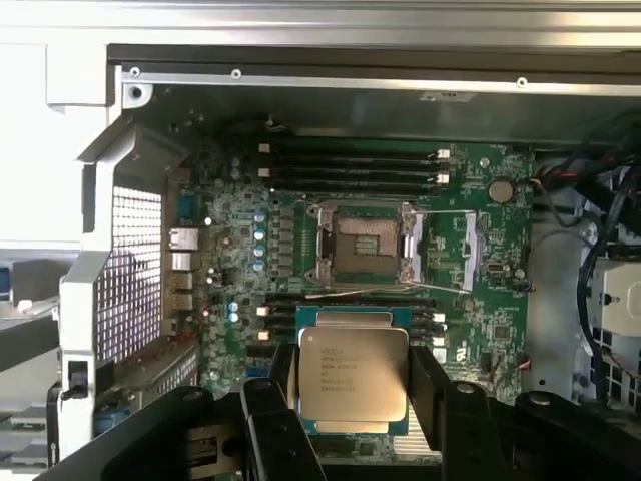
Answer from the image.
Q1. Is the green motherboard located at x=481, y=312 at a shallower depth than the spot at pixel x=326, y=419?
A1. no

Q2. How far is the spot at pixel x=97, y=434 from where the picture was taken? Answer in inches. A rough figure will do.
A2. 8 inches

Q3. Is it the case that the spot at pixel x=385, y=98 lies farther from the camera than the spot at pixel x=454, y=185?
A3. no

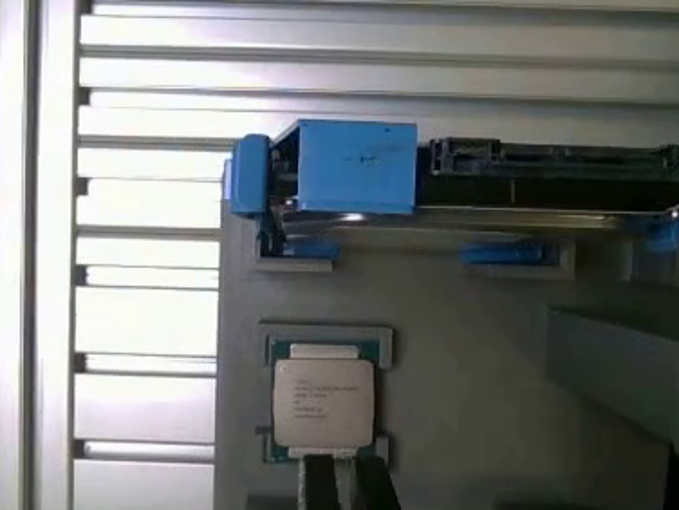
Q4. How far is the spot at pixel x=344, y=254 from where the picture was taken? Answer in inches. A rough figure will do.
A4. 12 inches

